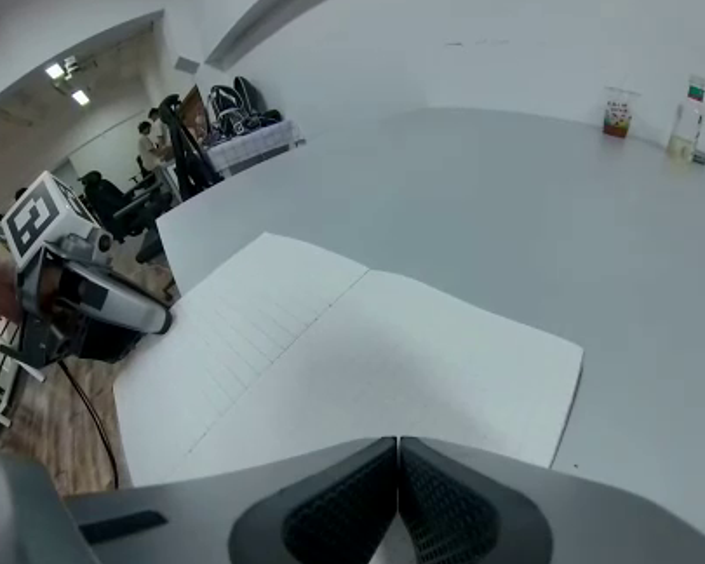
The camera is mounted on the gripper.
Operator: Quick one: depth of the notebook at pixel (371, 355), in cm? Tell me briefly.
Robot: The depth of the notebook at pixel (371, 355) is 14.8 cm.
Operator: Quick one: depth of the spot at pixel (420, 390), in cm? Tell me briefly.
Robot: The depth of the spot at pixel (420, 390) is 12.4 cm.
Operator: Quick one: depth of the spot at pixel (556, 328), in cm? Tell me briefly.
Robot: The depth of the spot at pixel (556, 328) is 12.6 cm.
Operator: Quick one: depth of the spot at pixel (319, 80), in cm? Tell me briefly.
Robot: The depth of the spot at pixel (319, 80) is 127.3 cm.
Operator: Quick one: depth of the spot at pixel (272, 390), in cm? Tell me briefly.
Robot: The depth of the spot at pixel (272, 390) is 14.8 cm.
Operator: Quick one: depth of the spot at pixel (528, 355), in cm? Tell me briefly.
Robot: The depth of the spot at pixel (528, 355) is 11.8 cm.
